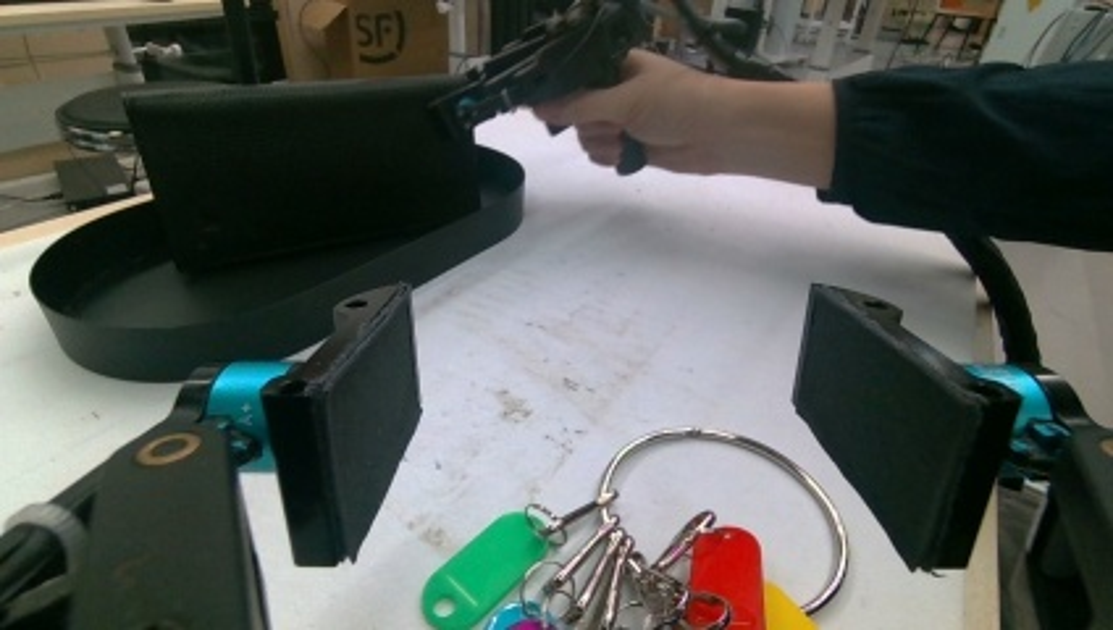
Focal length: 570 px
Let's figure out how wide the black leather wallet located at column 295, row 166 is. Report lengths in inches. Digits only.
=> 4
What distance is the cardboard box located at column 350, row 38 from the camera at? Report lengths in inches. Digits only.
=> 91
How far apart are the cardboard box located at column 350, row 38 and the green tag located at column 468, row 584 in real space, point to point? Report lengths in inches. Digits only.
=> 101
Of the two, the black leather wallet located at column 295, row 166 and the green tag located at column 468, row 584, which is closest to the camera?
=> green tag
